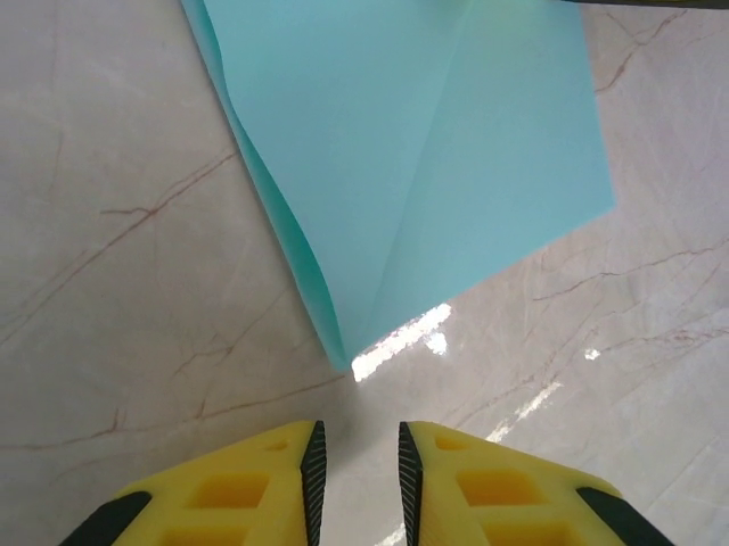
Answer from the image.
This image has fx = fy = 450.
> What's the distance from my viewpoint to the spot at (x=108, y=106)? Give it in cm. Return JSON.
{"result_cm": 7.3}
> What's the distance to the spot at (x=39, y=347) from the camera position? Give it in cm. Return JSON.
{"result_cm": 7.3}
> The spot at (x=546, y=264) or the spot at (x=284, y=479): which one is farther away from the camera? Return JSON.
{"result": "spot at (x=546, y=264)"}
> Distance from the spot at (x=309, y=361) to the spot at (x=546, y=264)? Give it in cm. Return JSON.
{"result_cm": 6.9}
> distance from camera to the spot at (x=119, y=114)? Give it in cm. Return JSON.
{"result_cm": 7.4}
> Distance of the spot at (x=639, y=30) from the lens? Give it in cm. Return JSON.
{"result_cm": 12.4}
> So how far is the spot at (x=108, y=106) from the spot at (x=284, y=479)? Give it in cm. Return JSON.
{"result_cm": 6.6}
